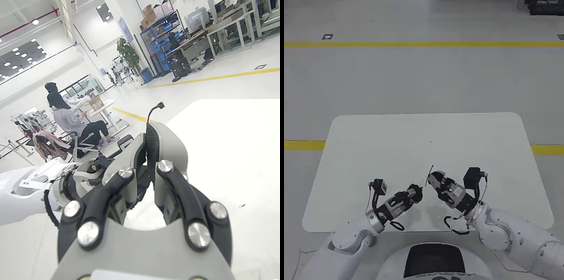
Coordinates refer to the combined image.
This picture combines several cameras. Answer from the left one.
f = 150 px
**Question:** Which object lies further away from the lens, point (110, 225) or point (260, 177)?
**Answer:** point (260, 177)

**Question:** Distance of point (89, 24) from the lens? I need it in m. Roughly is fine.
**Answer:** roughly 5.5 m

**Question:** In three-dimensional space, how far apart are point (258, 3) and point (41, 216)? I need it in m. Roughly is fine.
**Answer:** roughly 5.5 m

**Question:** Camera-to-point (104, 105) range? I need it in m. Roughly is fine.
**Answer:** roughly 2.8 m

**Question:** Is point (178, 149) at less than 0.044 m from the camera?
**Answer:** nope

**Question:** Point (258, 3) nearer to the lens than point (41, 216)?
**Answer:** nope

